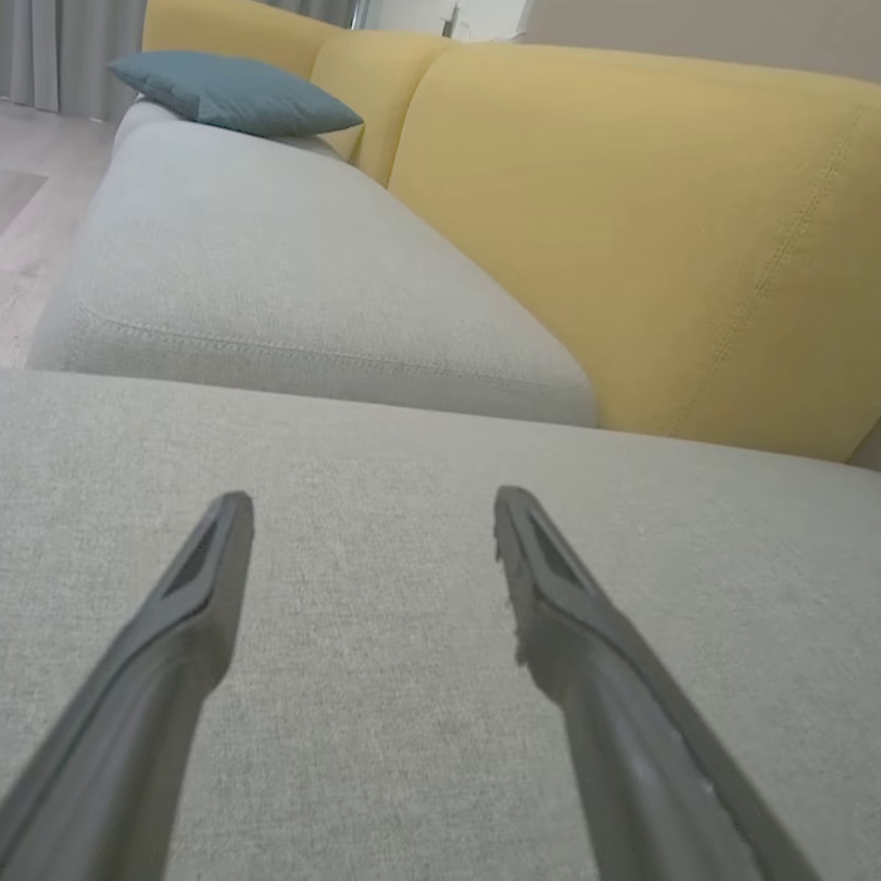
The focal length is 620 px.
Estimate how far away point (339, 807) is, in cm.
16.5
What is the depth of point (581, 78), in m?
0.851
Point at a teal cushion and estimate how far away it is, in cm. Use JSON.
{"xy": [233, 93], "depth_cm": 140.3}
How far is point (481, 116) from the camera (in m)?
1.076
